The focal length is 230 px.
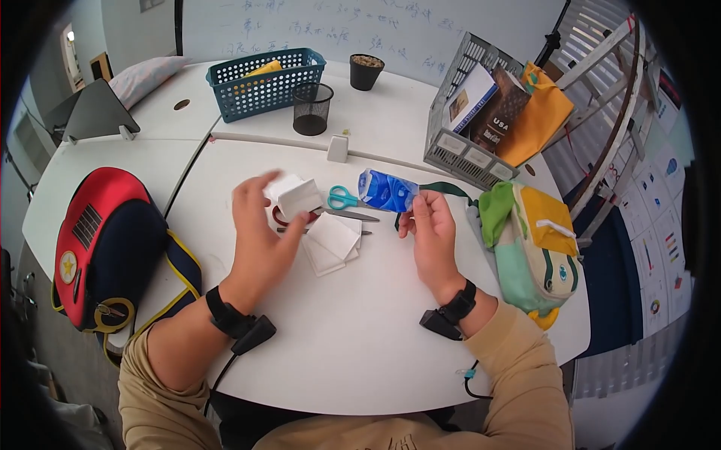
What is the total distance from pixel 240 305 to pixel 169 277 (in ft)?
0.64

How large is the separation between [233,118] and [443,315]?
2.043 feet

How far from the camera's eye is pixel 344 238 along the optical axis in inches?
14.67

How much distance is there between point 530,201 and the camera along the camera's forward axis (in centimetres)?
38.5

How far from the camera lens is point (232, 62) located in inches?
17.76

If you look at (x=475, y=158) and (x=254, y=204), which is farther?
(x=475, y=158)

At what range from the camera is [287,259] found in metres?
0.28

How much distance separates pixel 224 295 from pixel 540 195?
0.62 meters

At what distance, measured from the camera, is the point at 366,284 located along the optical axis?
0.36 m

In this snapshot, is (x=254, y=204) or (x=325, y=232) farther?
(x=325, y=232)

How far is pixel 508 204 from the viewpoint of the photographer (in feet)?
1.32

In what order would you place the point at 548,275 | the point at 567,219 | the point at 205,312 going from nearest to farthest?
1. the point at 205,312
2. the point at 548,275
3. the point at 567,219

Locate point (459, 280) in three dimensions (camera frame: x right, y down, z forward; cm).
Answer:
(17.0, 9.6, 31.9)

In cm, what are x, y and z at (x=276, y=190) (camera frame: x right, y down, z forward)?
(-13.5, -5.2, 40.9)

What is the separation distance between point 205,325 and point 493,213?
52.8 centimetres

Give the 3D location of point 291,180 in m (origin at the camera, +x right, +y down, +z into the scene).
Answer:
(-0.112, -0.076, 0.435)

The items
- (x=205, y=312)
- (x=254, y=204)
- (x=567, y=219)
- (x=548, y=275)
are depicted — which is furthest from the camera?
(x=567, y=219)

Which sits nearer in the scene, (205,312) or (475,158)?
(205,312)

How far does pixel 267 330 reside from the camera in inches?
10.90

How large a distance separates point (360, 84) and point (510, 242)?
608mm

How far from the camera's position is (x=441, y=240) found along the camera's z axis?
1.049 feet

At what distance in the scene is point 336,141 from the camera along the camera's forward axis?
0.45m

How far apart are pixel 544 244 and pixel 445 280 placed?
0.849 ft
